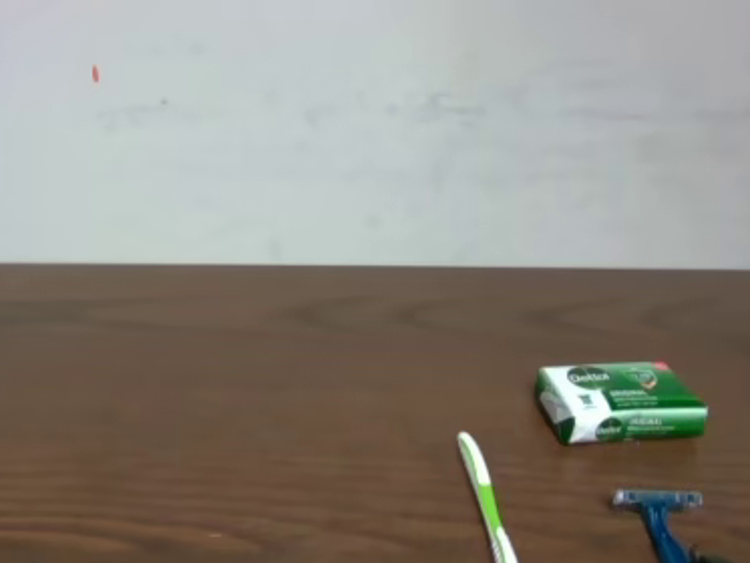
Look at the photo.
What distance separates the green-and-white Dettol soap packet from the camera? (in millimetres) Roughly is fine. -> 386
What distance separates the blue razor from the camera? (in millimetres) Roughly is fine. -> 339
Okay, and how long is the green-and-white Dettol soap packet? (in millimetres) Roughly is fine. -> 93
